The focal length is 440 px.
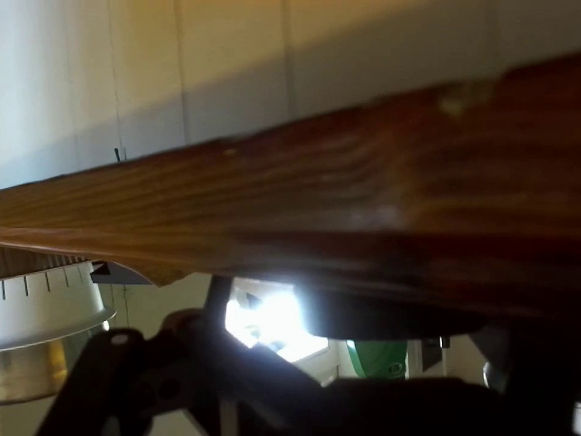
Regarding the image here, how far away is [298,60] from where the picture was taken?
18.3 cm

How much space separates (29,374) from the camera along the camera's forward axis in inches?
23.39

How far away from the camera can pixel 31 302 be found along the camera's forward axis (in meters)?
0.598

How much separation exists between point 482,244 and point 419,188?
0.51 inches

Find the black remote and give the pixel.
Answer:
(390, 317)

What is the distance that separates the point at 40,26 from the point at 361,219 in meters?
0.430

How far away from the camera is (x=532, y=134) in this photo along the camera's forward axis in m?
0.063

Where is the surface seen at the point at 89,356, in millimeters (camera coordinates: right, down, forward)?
(-46, 32, 100)

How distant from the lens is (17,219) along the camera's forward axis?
0.238 m

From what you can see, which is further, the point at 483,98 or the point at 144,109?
the point at 144,109

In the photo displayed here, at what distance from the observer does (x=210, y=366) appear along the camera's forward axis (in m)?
0.114

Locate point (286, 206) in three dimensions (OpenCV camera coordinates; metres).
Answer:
(-0.001, -0.002, 0.097)

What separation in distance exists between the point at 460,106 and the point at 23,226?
239 millimetres

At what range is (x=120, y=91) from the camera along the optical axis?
0.294m

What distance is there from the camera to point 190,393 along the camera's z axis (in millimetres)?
116

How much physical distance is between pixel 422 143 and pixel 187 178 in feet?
0.222

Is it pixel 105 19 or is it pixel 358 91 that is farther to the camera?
pixel 105 19

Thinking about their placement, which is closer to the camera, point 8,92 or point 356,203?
point 356,203
